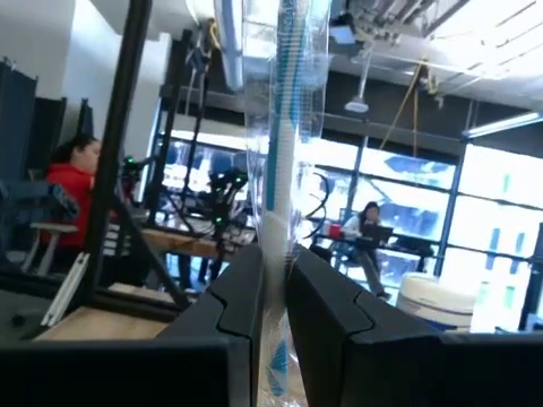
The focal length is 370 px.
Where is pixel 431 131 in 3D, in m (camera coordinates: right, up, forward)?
(1.936, 0.878, 4.614)

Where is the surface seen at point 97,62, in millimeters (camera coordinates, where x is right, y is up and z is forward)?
(-1916, 1553, 3891)

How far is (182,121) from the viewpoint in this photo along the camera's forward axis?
3.529 metres

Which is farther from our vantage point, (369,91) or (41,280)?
(369,91)

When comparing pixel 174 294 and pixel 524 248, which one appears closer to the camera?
pixel 174 294

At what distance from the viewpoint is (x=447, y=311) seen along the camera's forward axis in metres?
0.534

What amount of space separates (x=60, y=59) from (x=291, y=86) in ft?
13.523

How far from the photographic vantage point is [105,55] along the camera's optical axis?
4.028 m

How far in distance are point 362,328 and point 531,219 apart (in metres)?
5.531

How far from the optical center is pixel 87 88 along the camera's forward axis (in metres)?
3.761

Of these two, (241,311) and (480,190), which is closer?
(241,311)

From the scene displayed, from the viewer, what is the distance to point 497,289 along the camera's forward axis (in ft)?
14.849

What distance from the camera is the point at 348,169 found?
4623 mm

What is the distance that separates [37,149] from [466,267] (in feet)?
16.249

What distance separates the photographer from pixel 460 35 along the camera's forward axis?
11.922ft

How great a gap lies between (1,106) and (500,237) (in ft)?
17.886

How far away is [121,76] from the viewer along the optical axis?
69.5 centimetres
